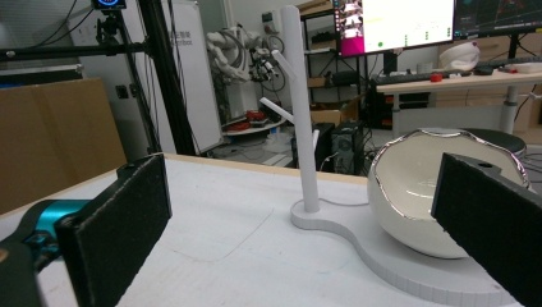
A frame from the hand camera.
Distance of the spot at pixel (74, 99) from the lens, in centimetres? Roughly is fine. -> Around 171 centimetres.
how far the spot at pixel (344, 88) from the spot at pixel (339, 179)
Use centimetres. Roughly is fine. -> The distance is about 284 centimetres.
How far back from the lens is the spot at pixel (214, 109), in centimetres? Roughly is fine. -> Somewhere near 282 centimetres.
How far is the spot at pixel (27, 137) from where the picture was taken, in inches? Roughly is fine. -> The spot at pixel (27, 137) sits about 60 inches away.
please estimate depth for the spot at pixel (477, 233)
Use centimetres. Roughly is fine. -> That's 8 centimetres.
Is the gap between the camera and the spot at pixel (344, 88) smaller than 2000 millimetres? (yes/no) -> No
